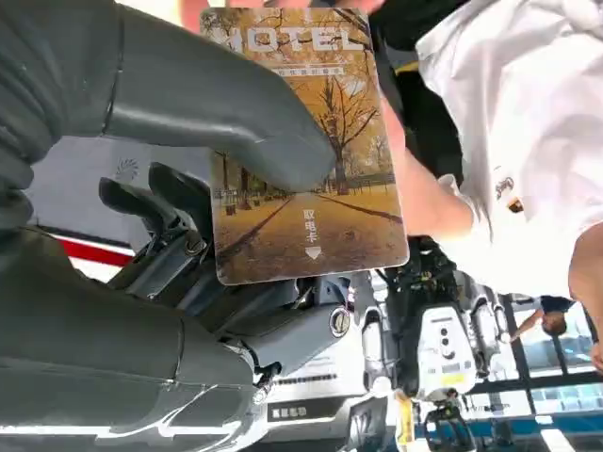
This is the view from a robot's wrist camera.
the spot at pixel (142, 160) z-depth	1.5 meters
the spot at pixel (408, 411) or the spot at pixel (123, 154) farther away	the spot at pixel (408, 411)
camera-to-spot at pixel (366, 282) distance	1.9 meters
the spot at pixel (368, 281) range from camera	1.9 meters
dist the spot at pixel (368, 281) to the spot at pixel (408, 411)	0.6 meters
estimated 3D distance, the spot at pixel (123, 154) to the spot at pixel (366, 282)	1.2 meters
